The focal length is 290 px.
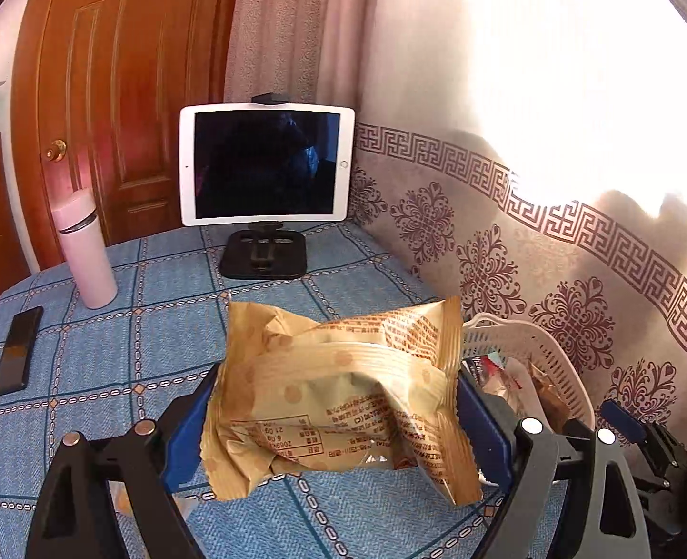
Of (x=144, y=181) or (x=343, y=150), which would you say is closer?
(x=343, y=150)

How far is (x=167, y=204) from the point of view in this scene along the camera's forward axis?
82.0 cm

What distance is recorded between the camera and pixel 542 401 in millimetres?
198

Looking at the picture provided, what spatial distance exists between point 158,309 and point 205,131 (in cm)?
24.2

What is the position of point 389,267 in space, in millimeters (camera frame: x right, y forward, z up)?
(74, 474, 20)

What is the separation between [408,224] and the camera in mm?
495

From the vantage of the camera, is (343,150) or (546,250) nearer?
(546,250)

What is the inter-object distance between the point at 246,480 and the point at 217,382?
0.121 ft

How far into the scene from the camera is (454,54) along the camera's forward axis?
30.2 centimetres

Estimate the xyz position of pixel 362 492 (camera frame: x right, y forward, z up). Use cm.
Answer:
(1.6, 19.5, -17.4)

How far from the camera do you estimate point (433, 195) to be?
0.441 meters

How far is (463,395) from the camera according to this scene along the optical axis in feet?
0.293

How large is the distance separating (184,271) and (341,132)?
309 mm

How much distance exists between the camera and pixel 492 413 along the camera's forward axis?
7.4cm

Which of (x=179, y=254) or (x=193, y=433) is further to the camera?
(x=179, y=254)

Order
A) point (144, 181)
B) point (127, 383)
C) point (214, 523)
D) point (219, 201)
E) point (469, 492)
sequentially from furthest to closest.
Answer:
point (144, 181)
point (219, 201)
point (127, 383)
point (214, 523)
point (469, 492)

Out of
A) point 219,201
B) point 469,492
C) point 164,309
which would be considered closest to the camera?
point 469,492

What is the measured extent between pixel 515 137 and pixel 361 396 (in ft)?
1.106

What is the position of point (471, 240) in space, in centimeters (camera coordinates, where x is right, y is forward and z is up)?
(17.6, 37.4, 5.4)

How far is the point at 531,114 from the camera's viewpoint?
0.236 metres

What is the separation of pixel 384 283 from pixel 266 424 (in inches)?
14.57

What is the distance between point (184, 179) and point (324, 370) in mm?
362

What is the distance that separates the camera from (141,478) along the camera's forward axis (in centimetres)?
4.5
